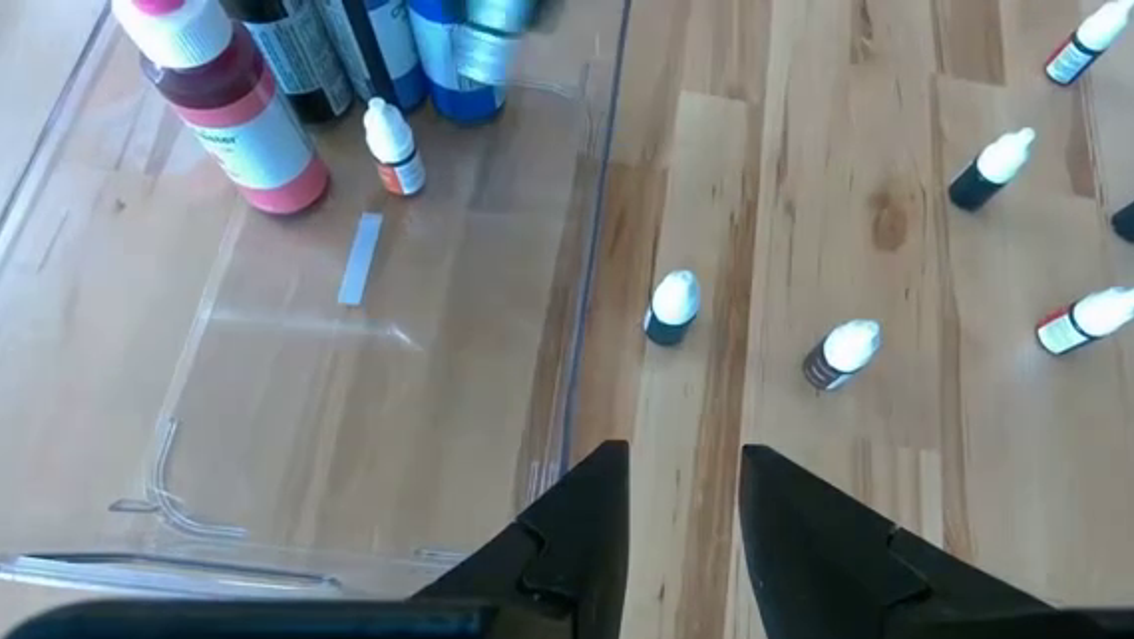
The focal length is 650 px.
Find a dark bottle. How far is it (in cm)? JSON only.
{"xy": [307, 46], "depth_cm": 26.7}
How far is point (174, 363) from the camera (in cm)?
25.4
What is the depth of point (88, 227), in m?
0.269
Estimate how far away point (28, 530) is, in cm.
22.9
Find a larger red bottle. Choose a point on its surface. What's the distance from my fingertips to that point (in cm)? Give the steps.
Where the fingertips would meet: pixel (696, 477), depth ~ 11.0 cm
Larger red bottle: pixel (205, 68), depth ~ 20.8 cm
Ahead = object depth - fingertip depth = 20.8 - 11.0 = 9.8 cm
Right of the fingertips ~ -15.1 cm
Down from the fingertips ~ -11.6 cm
Straight-line distance = sqrt(ahead**2 + right**2 + down**2) = sqrt(9.8**2 + (-15.1)**2 + (-11.6)**2) = 21.4 cm
